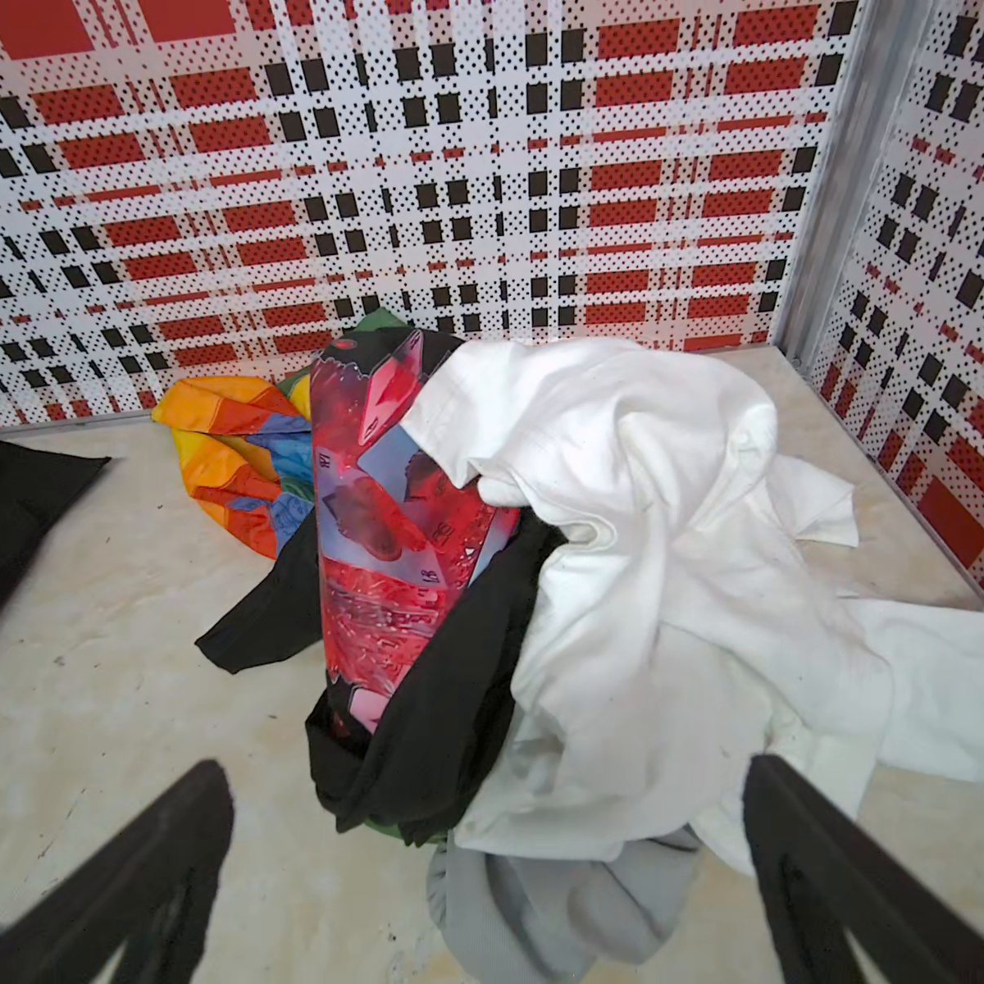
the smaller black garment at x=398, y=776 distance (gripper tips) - 6 inches
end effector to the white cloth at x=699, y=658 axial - 6 inches
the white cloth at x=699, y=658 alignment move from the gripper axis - right by 4 inches, down by 4 inches
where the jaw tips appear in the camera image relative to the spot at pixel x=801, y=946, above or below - above
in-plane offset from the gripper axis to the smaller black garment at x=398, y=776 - left by 1 inch, then down by 4 inches
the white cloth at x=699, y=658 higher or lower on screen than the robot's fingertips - higher
